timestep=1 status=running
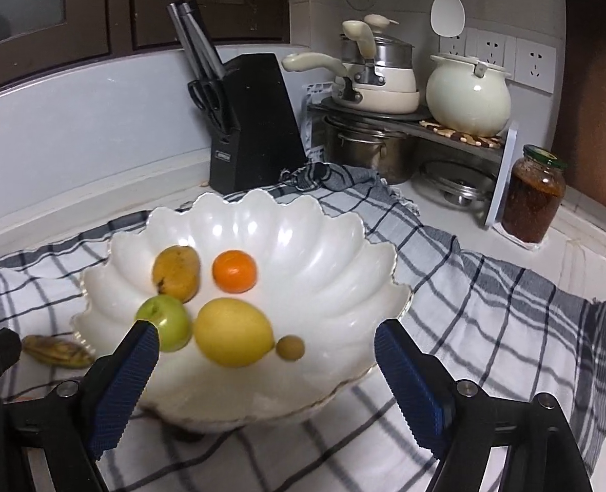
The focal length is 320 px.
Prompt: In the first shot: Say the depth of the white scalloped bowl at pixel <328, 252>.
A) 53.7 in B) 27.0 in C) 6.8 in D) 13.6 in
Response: D)

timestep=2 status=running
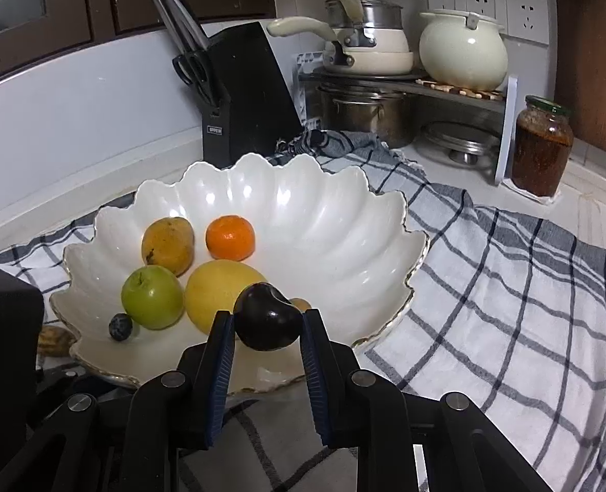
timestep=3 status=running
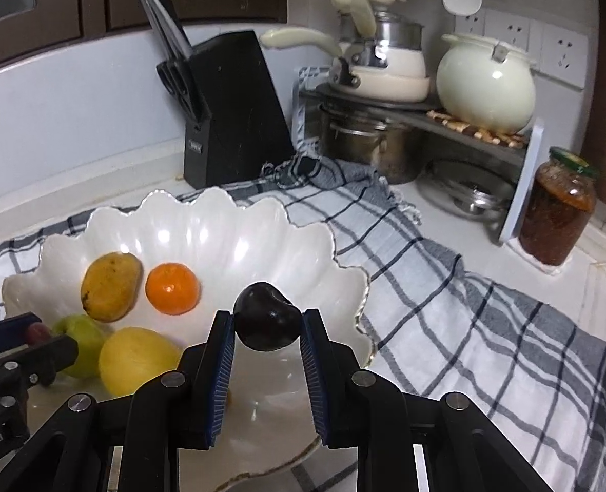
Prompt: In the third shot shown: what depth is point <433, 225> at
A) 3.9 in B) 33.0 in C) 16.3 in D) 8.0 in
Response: C)

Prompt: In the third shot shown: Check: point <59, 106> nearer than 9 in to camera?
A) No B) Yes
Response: A)

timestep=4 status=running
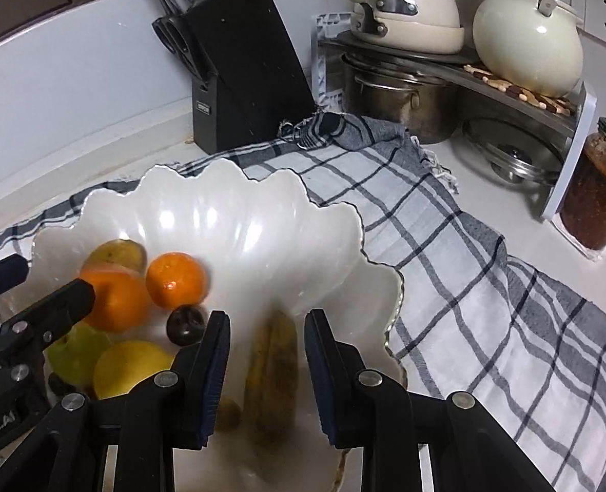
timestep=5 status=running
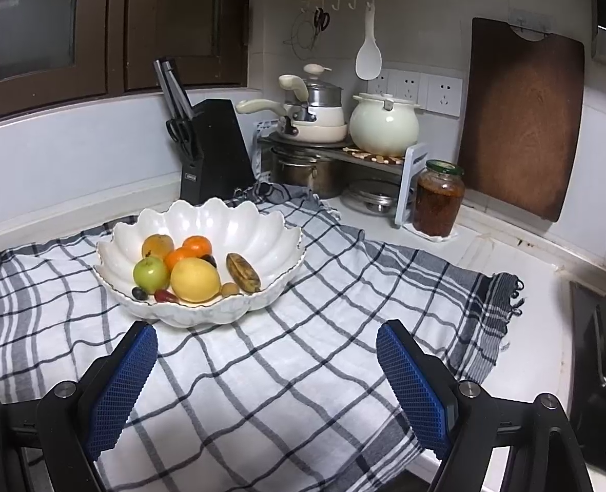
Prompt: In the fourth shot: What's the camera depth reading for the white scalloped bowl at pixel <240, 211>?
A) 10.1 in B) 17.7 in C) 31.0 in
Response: A)

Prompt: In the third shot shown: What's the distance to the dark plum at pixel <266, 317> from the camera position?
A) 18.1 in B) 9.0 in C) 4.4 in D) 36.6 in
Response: C)

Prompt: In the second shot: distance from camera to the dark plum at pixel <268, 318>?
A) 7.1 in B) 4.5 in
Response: B)

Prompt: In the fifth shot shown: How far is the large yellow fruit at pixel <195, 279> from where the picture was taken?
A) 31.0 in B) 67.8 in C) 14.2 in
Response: C)

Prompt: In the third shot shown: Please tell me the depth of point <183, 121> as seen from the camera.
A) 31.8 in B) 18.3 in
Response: B)

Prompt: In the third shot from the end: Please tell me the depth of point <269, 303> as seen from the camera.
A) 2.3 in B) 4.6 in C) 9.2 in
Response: B)

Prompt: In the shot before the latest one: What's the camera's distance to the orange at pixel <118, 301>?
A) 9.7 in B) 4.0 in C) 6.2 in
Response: C)

